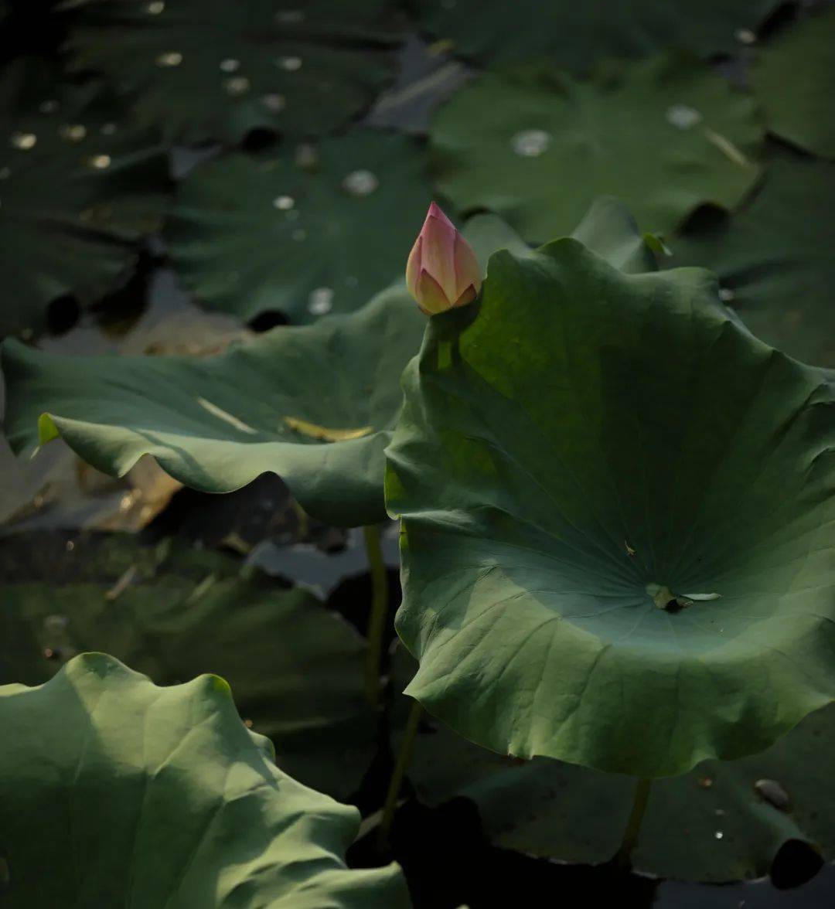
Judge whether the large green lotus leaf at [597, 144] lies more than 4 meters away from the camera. nope
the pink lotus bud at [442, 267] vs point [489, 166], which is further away point [489, 166]
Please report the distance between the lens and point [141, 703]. 1.37 meters
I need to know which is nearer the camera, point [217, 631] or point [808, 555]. point [808, 555]
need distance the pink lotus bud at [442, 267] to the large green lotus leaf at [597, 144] 0.79 meters
